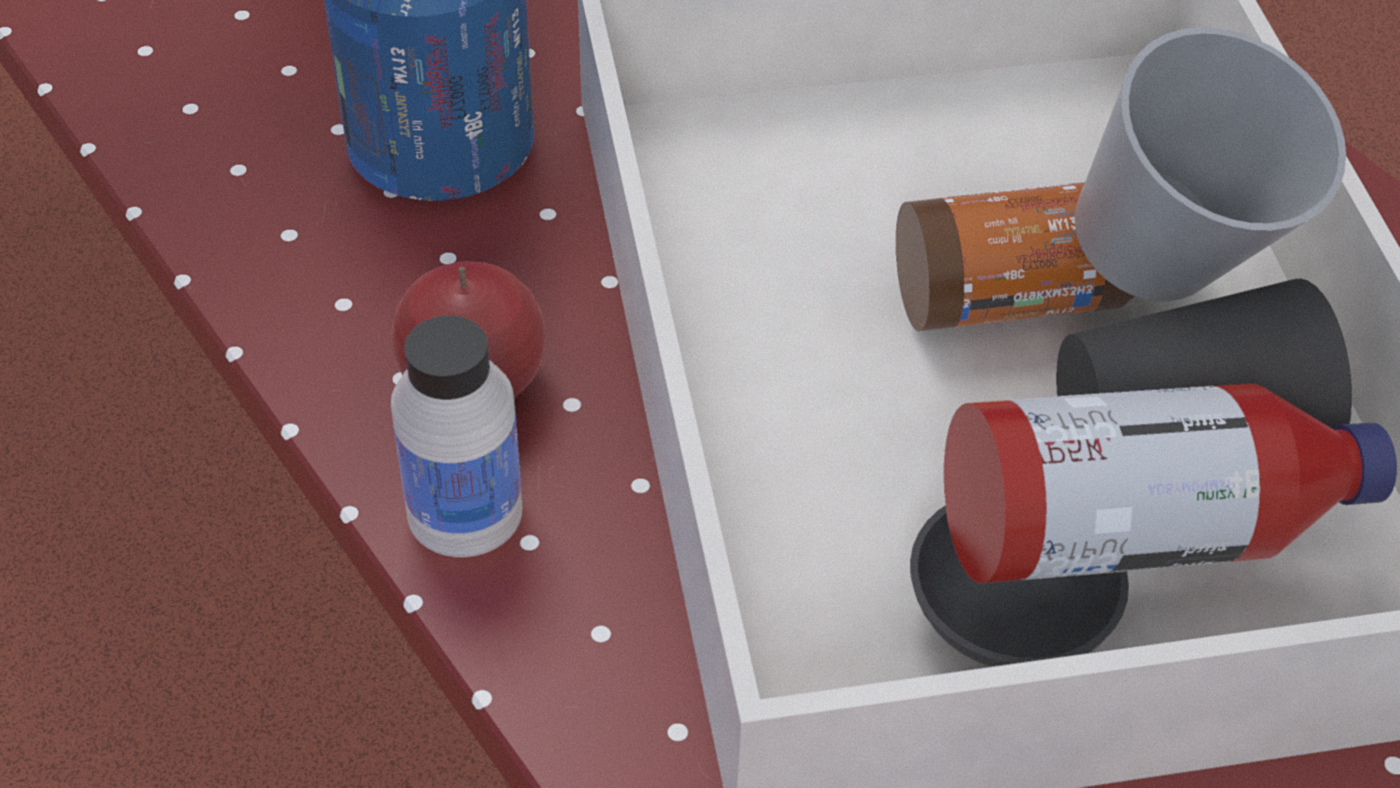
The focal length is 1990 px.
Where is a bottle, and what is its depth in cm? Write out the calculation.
Location: (456, 440)
Opposite edges: (396, 443), (515, 428)
Apparent size = √((515 - 396)² + (443 - 428)²) = 120 px
Real size ≈ 4.4 cm
Depth = focal length · real size / apparent size = 1990 · 4.4 / 120 = 73.0 cm
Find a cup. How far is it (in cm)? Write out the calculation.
Location: (1214, 154)
Opposite edges: (1076, 230), (1311, 78)
Apparent size = √((1311 - 1076)² + (230 - 78)²) = 280 px
Real size ≈ 10.8 cm
Depth = focal length · real size / apparent size = 1990 · 10.8 / 280 = 76.8 cm
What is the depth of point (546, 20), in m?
1.002
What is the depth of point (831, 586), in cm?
76.8
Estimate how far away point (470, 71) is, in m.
0.856
